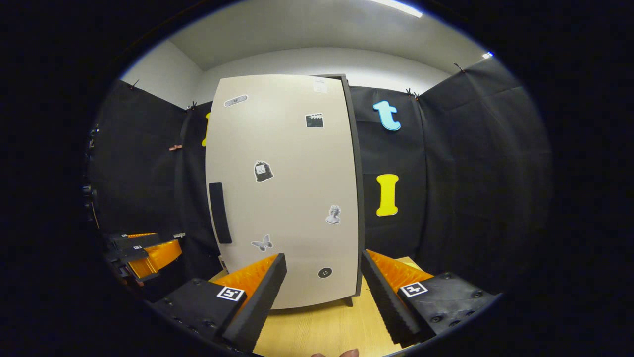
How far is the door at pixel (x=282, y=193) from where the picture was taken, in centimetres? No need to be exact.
Its depth is about 28 centimetres.
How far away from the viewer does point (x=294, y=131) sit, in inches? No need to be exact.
11 inches, roughly.
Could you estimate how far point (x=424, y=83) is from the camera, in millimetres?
Roughly 908 millimetres.
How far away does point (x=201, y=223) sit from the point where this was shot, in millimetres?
About 772 millimetres.
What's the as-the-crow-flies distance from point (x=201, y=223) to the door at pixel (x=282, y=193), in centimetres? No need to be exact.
Somewhere around 87 centimetres.
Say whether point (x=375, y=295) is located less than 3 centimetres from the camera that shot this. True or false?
false
